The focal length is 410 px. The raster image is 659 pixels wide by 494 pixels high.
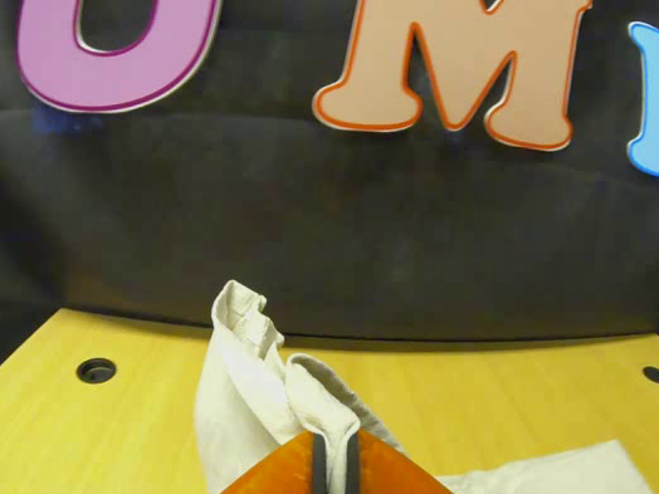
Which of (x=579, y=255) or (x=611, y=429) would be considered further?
(x=579, y=255)

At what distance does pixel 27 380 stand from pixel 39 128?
0.335 m

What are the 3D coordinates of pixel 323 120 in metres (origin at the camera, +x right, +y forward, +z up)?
(-0.006, 0.383, 0.144)

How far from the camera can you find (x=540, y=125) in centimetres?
39.8

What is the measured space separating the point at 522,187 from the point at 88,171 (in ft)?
1.640

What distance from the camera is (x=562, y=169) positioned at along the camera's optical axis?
0.427 meters

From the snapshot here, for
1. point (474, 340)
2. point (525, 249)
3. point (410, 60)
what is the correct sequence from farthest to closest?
point (474, 340) → point (525, 249) → point (410, 60)

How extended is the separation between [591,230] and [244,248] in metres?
0.460

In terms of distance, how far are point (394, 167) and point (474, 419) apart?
33.3 centimetres

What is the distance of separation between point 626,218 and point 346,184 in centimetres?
41.2

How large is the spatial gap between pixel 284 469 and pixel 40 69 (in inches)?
18.48

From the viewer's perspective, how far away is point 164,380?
42.3 cm

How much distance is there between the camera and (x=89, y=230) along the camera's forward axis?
1.382 feet

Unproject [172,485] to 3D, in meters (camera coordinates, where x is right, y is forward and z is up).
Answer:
(-0.143, 0.280, -0.240)

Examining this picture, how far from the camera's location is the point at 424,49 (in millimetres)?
352

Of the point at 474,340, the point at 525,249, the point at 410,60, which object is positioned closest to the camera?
the point at 410,60

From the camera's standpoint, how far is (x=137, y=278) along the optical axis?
463 mm

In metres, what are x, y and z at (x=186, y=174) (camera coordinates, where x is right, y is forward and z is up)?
(-0.151, 0.401, 0.088)

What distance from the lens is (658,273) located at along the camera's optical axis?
51.6 cm

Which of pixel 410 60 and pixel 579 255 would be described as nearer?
pixel 410 60

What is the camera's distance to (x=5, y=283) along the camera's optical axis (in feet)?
1.429

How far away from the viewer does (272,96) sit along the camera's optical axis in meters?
0.368

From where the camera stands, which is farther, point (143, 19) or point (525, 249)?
point (525, 249)
